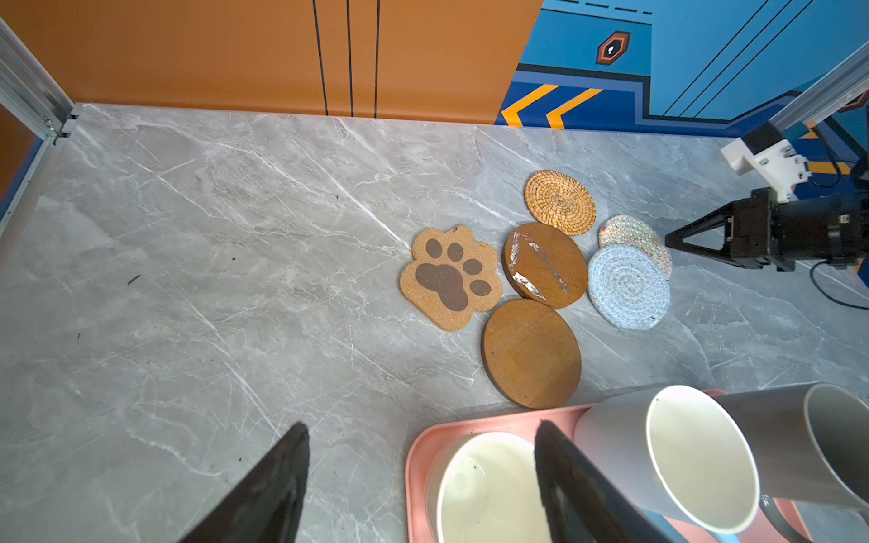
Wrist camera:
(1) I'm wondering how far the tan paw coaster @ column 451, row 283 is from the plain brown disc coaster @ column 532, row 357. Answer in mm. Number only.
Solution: 114
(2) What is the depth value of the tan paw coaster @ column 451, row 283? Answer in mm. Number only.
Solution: 348
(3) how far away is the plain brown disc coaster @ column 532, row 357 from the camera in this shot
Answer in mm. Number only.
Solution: 325
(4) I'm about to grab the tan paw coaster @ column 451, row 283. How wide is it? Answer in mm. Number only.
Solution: 115
